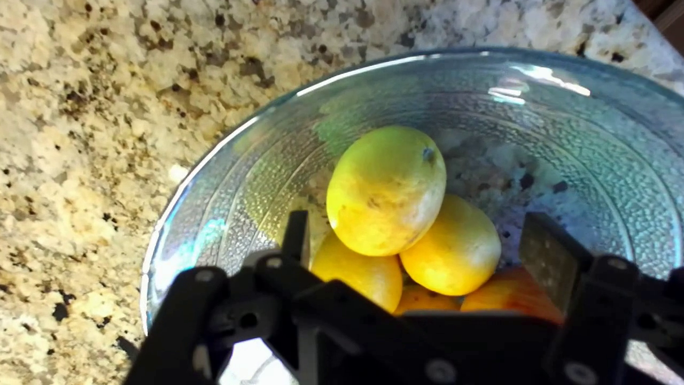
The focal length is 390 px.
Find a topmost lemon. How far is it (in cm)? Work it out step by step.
Position in the image: (388, 181)
Endpoints: (362, 254), (410, 128)
Size in pixels = √((410 − 362)² + (254 − 128)²) = 135 px
True size ≈ 6.6 cm
Distance from the camera = focal length × true size ÷ size in pixels = 390 × 6.6 ÷ 135 = 19.1 cm
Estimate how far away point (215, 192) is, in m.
0.179
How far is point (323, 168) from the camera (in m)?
0.257
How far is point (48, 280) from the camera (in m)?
0.322
